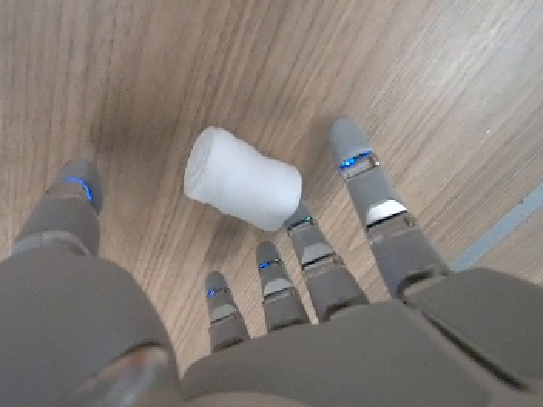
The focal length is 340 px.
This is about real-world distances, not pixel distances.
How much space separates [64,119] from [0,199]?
0.059 m

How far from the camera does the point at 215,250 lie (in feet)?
0.732

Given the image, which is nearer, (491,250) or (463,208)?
(463,208)

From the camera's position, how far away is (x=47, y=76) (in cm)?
13.5

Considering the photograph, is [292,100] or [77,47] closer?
[77,47]

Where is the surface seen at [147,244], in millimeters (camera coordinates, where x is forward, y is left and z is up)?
(203, 79, -23)

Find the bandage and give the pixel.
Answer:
(241,179)

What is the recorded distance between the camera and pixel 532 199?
0.277m

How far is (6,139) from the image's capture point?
14.2 centimetres

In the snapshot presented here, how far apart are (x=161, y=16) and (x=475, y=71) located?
0.154 metres

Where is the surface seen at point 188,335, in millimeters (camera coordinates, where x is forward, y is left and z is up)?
(273, 70, -102)

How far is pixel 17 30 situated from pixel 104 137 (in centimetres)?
5.1

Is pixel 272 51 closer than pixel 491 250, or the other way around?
pixel 272 51

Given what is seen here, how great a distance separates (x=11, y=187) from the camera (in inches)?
6.11

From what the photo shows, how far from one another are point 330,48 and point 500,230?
199 millimetres

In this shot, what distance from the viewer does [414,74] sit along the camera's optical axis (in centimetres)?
19.1

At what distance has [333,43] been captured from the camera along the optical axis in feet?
0.552

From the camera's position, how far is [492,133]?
229 millimetres
